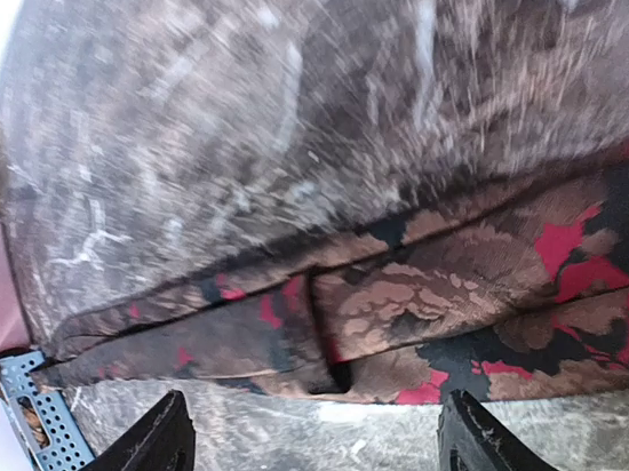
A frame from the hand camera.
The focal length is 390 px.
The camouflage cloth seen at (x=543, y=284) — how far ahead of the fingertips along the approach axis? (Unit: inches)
0.5 in.
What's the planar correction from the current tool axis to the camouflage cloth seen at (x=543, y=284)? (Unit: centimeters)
6.1 cm right, 3.1 cm up.
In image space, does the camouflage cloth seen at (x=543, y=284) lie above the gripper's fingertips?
Yes.
